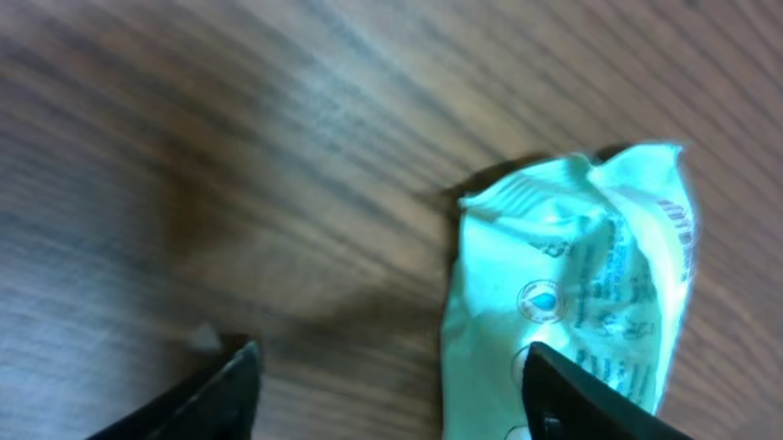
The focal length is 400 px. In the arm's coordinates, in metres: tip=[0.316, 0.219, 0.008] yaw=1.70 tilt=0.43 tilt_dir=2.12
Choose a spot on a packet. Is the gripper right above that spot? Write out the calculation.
Packet: pixel (571, 280)
Going straight down, the gripper lands at: (364, 330)
Offset right in the image ≈ 0.054 m
Offset up in the image ≈ 0.013 m
Image right, in the arm's axes = (cos(yaw), sin(yaw)) = (cos(1.70), sin(1.70)) = (-0.129, 0.992)
Image up, in the arm's axes = (-sin(yaw), cos(yaw)) = (-0.992, -0.129)
Move = offset right × image right + offset up × image up = 0.054 × (-0.129, 0.992) + 0.013 × (-0.992, -0.129) = (-0.020, 0.052) m
New position = tip + move = (0.316, 0.219) + (-0.020, 0.052) = (0.296, 0.271) m
Length of the move = √((-0.020)² + 0.052²) = 0.056 m
Lined up (within 0.02 m)? 0.056 ≥ 0.02, so no
